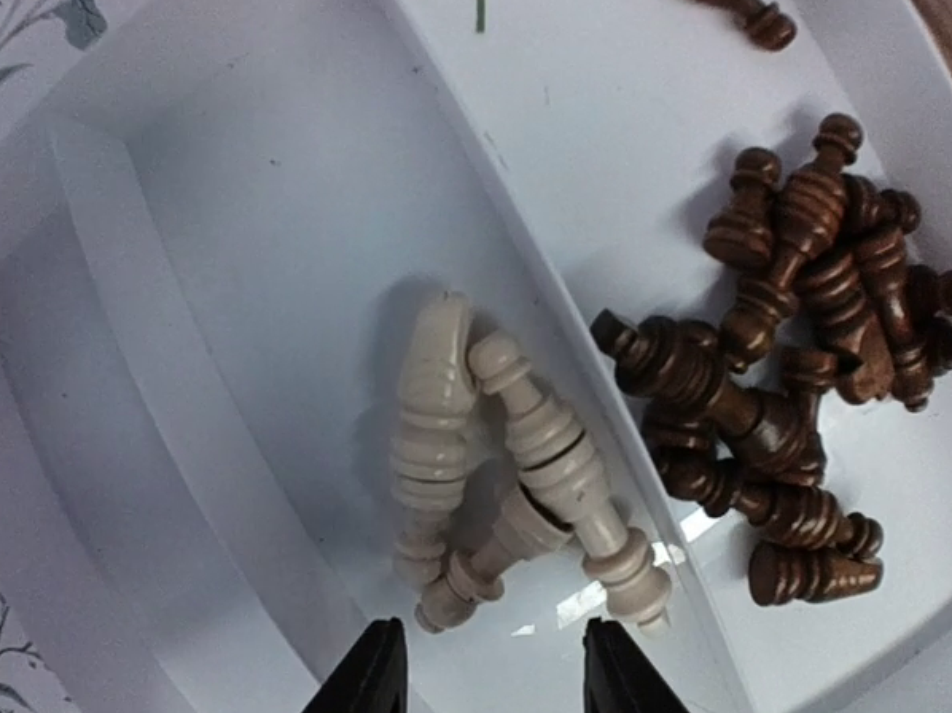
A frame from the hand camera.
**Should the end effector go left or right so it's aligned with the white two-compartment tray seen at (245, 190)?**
Left.

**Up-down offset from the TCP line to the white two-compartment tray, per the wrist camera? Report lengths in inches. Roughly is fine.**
Up by 3 inches.

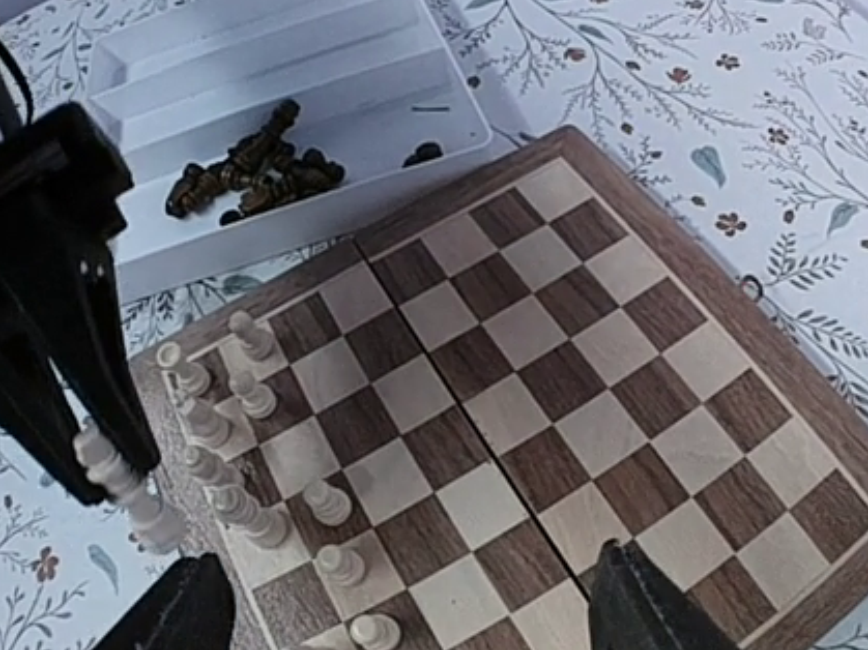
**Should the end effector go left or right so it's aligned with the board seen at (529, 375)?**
Right.

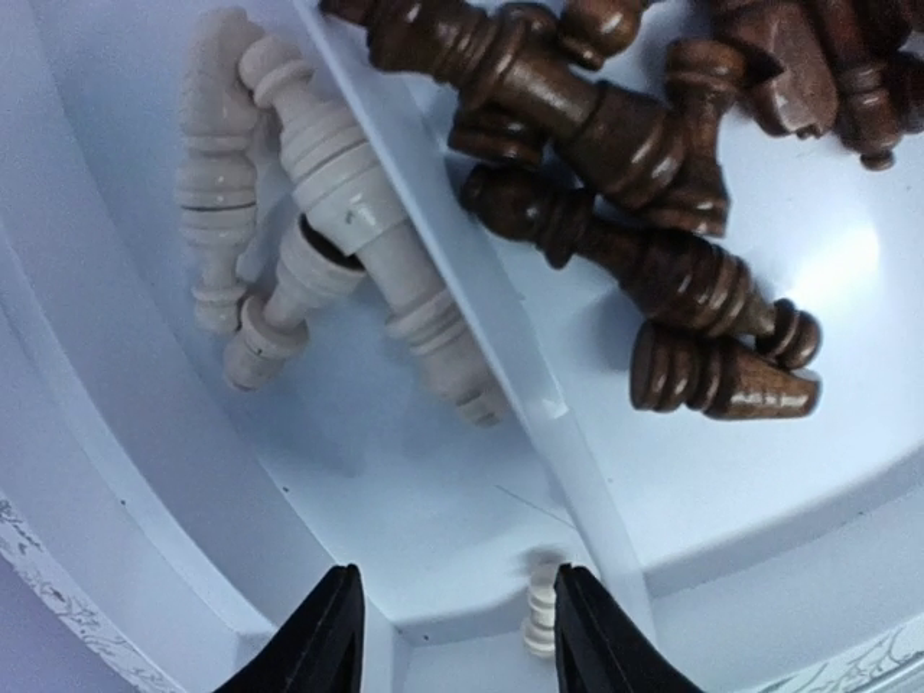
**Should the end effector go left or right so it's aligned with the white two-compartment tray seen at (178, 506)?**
Left.

